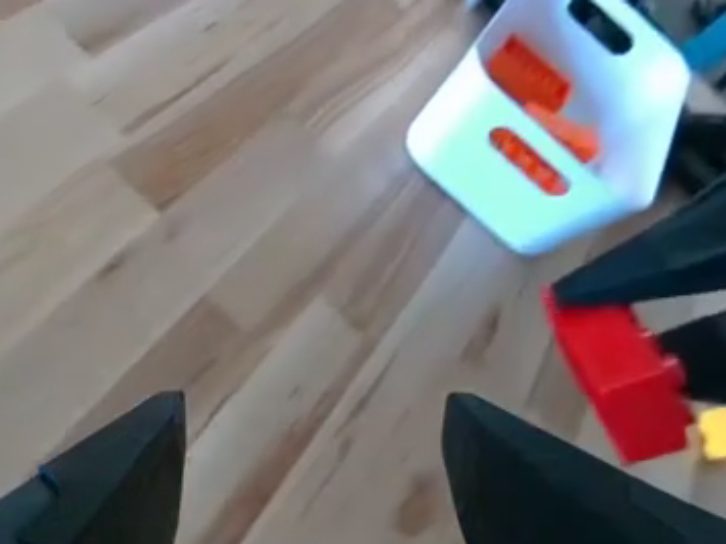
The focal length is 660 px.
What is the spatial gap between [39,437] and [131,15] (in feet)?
0.834

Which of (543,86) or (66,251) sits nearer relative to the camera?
(66,251)

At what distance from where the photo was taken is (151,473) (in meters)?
0.077

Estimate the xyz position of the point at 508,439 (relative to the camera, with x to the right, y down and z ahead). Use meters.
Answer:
(0.019, 0.022, 0.091)

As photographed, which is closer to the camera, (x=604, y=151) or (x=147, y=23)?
(x=147, y=23)

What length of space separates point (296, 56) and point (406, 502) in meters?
0.288

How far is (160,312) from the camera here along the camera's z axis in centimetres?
31.1

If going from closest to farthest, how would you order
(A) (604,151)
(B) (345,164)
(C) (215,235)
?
(C) (215,235) → (B) (345,164) → (A) (604,151)

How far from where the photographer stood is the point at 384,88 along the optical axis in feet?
1.553

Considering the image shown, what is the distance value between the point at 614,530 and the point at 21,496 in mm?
61

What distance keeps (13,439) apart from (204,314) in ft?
0.353

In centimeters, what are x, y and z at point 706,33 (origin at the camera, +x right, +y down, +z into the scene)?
(25.5, -17.9, 54.9)

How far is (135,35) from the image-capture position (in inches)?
14.86

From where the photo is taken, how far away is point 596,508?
7.2 cm

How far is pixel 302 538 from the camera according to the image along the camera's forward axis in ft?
0.986

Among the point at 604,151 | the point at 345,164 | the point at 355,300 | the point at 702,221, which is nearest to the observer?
the point at 702,221

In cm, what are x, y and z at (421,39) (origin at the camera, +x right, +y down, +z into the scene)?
(4.1, -17.5, 52.0)

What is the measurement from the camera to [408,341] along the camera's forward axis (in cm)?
38.6

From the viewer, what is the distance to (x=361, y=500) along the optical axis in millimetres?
325

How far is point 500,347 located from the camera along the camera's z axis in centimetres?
42.2

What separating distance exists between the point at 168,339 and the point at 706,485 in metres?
0.373

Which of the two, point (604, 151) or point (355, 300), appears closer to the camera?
point (355, 300)

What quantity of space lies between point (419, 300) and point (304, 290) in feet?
0.251
